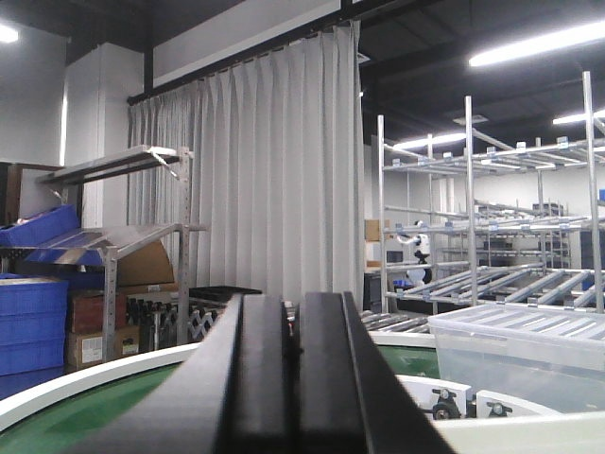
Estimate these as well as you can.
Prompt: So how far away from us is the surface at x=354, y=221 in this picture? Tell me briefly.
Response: Roughly 297 cm.

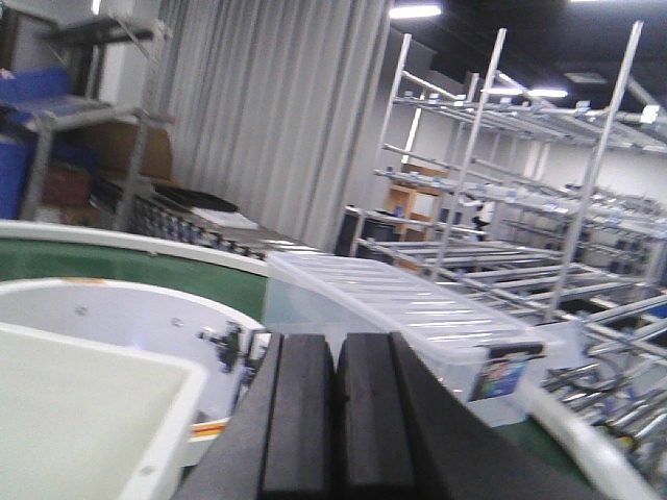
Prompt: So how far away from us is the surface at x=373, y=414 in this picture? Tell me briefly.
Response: Roughly 9 cm.

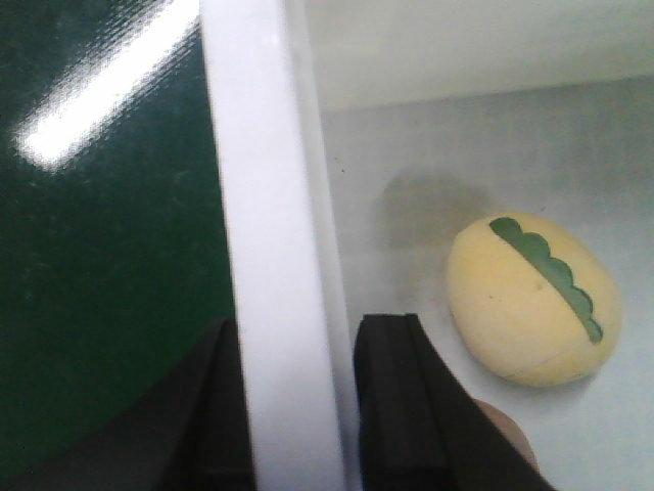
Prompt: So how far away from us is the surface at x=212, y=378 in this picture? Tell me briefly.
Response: Roughly 9 cm.

